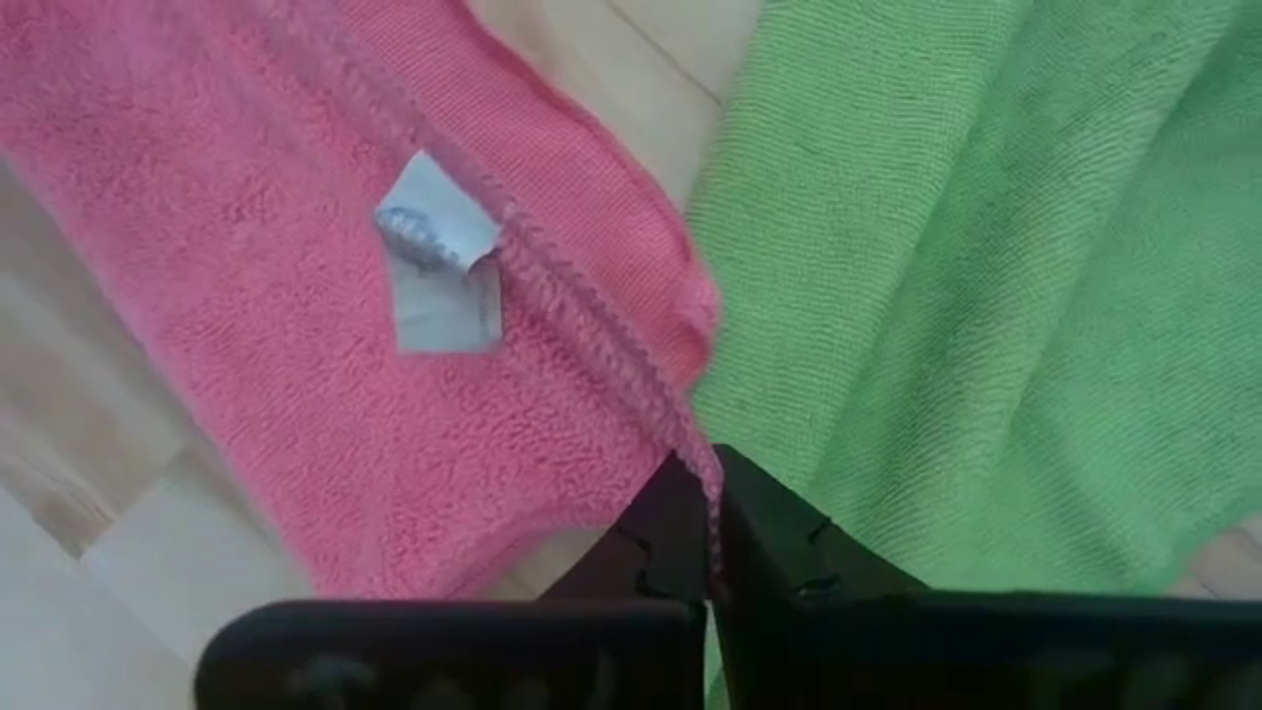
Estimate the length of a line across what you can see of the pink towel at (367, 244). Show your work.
Real size ≈ 13.6 cm
Edges: (174, 383), (567, 101)
Apparent size = √((567 - 174)² + (383 - 101)²) = 484 px
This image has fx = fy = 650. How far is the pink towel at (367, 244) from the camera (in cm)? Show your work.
Depth = focal length × real size / apparent size = 650 × 13.6 / 484 = 18.3 cm
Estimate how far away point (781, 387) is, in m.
0.175
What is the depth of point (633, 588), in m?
0.060
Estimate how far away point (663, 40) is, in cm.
20.4
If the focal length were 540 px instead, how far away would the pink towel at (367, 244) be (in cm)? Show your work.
Depth = focal length × real size / apparent size = 540 × 13.6 / 484 = 15.2 cm
